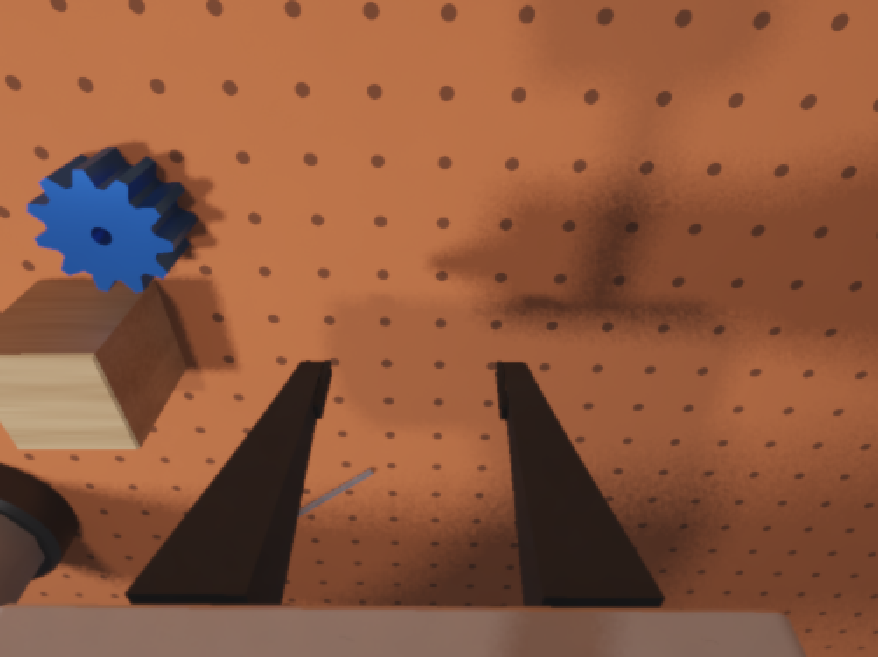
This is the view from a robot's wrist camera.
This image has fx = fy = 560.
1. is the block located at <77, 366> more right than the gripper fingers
no
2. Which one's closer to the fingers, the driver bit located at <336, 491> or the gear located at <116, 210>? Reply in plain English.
Closer one's the gear.
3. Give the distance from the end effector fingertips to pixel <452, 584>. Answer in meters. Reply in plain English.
Around 0.237 metres to pixel <452, 584>.
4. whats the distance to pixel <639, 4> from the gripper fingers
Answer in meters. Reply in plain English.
0.124 metres, roughly.
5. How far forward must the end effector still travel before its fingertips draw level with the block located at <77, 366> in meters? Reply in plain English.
About 0.011 metres along the axis.
